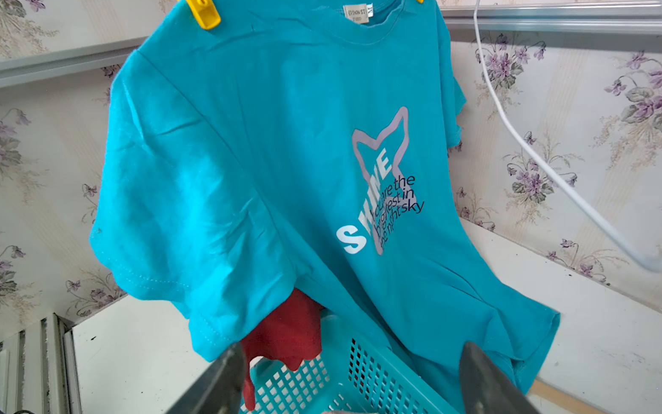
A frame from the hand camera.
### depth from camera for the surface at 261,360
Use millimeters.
~352 mm

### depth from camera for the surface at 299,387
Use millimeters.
~379 mm

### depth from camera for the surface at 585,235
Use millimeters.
~490 mm

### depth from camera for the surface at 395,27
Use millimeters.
~309 mm

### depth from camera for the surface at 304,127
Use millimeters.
~243 mm

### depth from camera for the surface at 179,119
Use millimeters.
~166 mm

